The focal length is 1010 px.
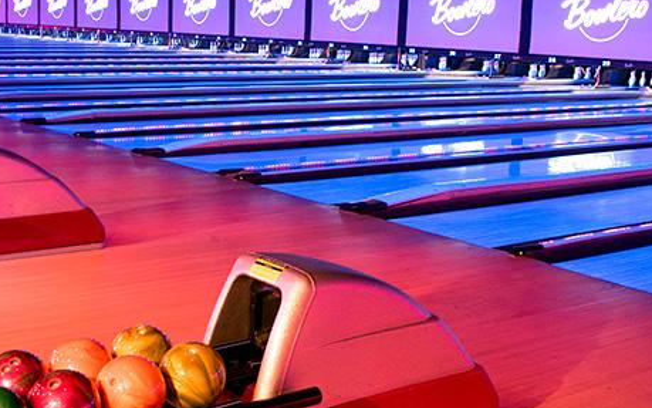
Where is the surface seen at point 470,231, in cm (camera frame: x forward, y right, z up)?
(450, 63, -12)

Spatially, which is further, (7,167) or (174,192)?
(174,192)

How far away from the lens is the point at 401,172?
19.6ft

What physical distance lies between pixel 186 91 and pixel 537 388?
8.07m

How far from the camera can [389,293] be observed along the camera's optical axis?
1917 mm

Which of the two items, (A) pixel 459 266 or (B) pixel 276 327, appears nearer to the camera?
(B) pixel 276 327

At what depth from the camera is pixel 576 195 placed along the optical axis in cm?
539

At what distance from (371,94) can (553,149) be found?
361 cm

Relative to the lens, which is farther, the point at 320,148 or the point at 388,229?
the point at 320,148

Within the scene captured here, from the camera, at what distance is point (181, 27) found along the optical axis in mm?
18387

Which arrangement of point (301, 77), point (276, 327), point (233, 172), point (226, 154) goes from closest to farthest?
point (276, 327) → point (233, 172) → point (226, 154) → point (301, 77)

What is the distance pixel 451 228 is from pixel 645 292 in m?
1.36

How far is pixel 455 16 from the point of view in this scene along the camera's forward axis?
45.6 feet

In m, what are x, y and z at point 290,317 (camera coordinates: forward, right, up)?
(1.76, -0.06, -0.20)

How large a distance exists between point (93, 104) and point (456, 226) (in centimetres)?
508

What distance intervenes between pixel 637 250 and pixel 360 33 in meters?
11.3

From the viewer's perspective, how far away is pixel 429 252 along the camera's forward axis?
360 cm

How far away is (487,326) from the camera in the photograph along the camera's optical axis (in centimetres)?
276

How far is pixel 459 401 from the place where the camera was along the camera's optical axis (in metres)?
2.00

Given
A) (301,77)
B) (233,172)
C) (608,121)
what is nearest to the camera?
(233,172)

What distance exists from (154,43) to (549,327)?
17054 millimetres

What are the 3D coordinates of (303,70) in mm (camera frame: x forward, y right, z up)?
(13122, -304, 1731)

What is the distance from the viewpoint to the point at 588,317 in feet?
9.47
